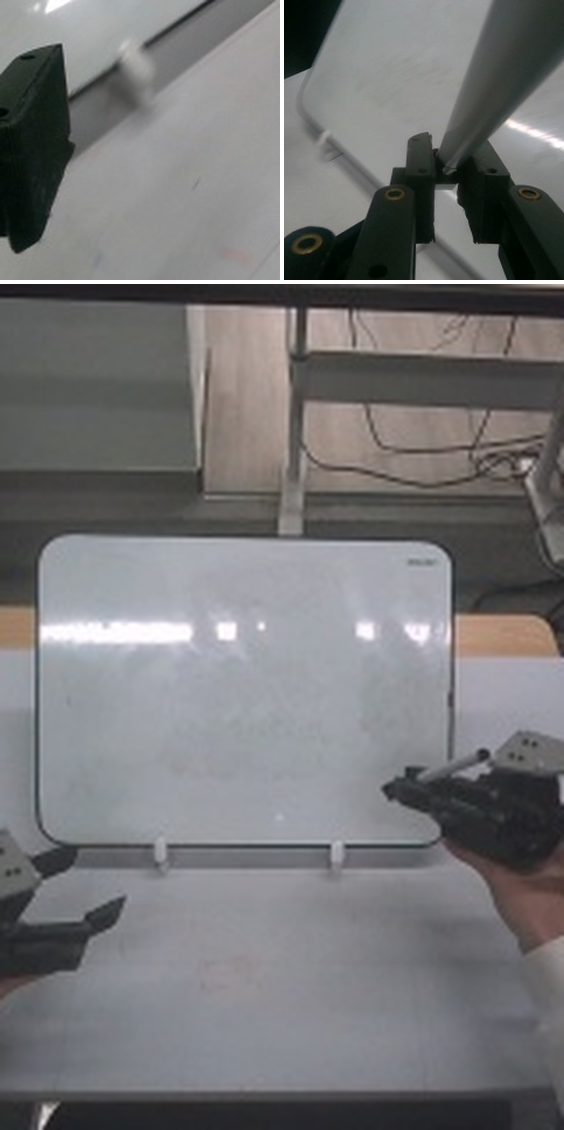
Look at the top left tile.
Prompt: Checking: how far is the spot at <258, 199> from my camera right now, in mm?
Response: 189

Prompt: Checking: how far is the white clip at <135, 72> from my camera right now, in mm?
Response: 195

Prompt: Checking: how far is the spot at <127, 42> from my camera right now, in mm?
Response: 197

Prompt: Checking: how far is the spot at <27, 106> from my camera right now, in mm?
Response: 82

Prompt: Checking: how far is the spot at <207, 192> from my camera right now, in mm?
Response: 192

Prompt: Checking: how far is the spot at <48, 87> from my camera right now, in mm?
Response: 96

